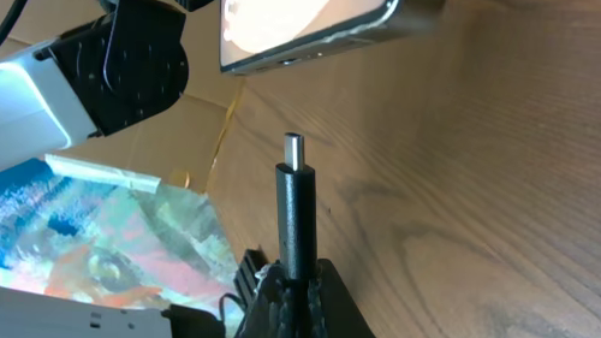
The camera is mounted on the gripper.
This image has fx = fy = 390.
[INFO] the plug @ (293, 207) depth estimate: 3 in.
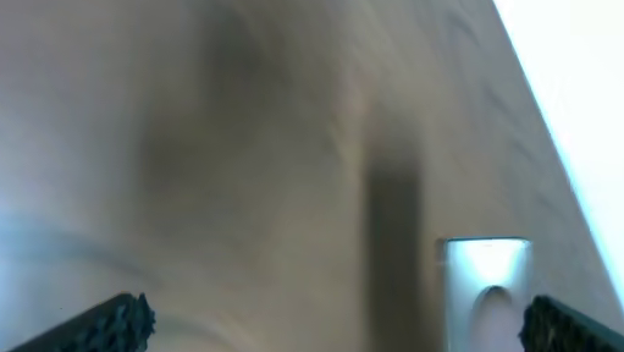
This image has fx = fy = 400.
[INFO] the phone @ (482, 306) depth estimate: 9 in.
